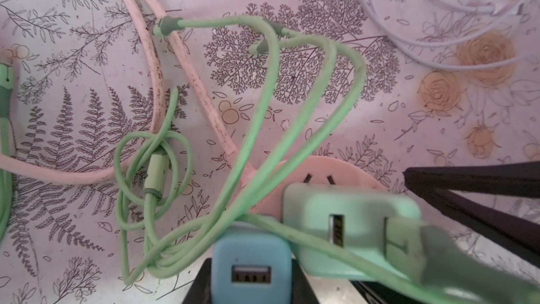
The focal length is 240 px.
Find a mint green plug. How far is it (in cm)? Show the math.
Position in the image: (4, 73)
Opposite edges: (4, 64), (4, 117)
Apparent size = 117 - 64 = 53 px
Real size ≈ 3.2 cm
Depth = focal length × real size / apparent size = 240 × 3.2 / 53 = 14.5 cm
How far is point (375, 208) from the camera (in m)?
0.084
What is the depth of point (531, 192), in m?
0.085
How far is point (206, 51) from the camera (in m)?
0.161
